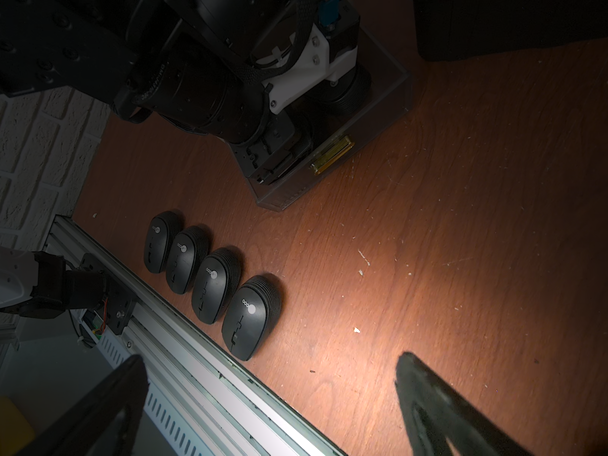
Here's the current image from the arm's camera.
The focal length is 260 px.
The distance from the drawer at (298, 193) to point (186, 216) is 20.4cm.
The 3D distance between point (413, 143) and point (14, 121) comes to 75.0cm.
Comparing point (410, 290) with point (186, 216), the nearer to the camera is point (410, 290).
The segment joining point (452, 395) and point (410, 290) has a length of 20.0cm.
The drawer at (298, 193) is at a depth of 31.6cm.
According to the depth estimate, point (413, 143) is 28.9cm from the camera.
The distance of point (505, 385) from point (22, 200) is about 87.5cm.
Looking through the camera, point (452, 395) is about 7.7cm away.
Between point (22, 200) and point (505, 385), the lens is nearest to point (505, 385).
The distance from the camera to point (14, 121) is 46.2cm.
